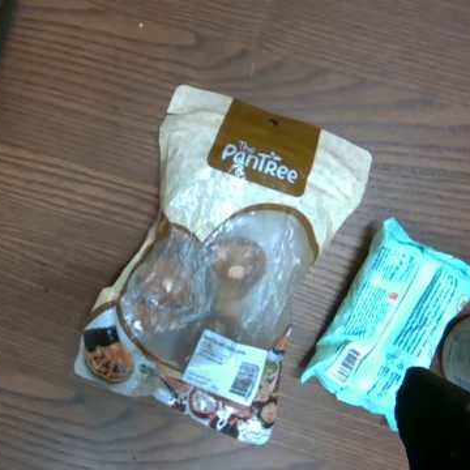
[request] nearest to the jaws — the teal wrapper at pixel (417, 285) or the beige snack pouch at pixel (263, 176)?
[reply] beige snack pouch
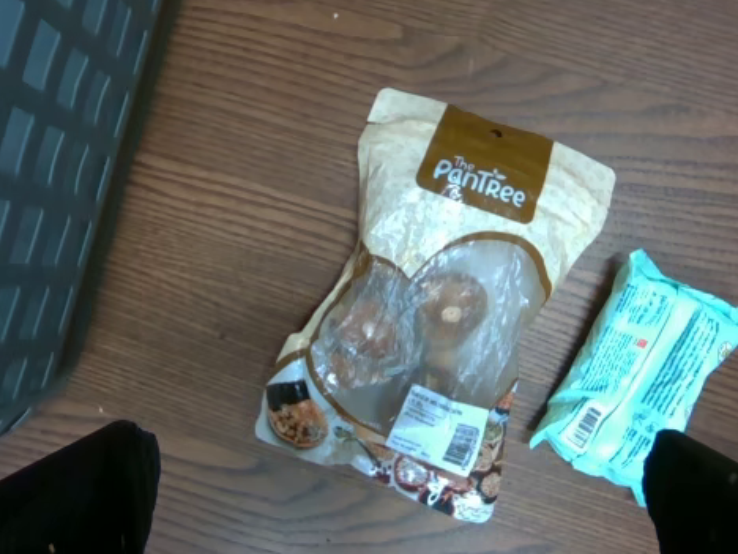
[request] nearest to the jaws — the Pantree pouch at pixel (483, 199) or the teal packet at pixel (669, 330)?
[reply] Pantree pouch
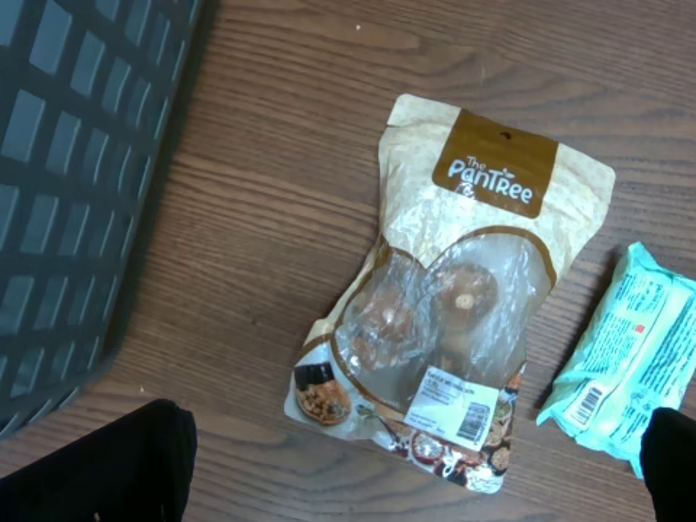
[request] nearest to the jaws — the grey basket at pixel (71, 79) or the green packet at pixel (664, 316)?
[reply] grey basket
